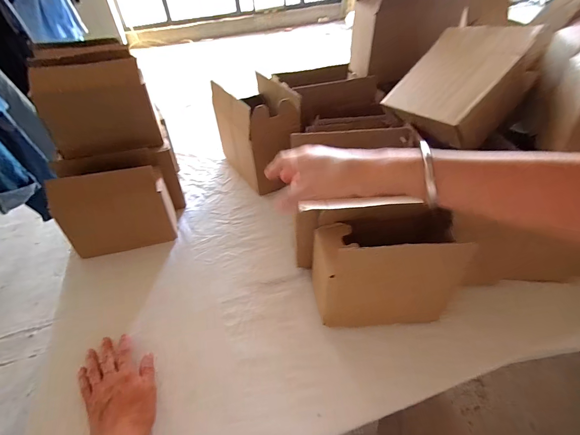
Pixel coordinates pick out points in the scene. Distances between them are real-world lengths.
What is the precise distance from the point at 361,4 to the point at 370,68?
0.167 meters

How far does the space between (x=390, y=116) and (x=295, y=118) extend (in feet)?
0.685

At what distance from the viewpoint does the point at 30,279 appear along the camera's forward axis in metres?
1.426

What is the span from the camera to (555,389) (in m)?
1.040

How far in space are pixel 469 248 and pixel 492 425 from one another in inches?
37.77

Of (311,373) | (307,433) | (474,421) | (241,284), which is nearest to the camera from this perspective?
(307,433)

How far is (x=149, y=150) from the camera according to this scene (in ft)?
2.169

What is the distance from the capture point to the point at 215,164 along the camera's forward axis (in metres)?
0.906

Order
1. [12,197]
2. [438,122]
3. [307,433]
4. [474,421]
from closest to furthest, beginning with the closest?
[307,433] → [438,122] → [474,421] → [12,197]

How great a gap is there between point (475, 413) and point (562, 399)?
281 millimetres

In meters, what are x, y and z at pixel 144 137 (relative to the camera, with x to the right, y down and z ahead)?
(-0.304, -0.167, 0.648)

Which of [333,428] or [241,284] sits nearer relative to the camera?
[333,428]

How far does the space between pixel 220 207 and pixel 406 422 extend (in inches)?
23.43

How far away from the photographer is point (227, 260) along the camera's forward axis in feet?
2.086

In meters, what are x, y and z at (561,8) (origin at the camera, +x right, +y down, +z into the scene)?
(0.533, -0.412, 0.610)

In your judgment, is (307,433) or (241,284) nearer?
(307,433)

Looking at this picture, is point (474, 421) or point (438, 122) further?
point (474, 421)

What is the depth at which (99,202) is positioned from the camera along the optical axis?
2.224 ft

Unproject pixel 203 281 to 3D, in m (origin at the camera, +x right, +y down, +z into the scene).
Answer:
(-0.168, 0.124, 0.604)

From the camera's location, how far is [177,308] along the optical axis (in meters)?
0.561

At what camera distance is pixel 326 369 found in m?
0.469

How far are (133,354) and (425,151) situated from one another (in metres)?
0.499

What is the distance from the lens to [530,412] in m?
1.022
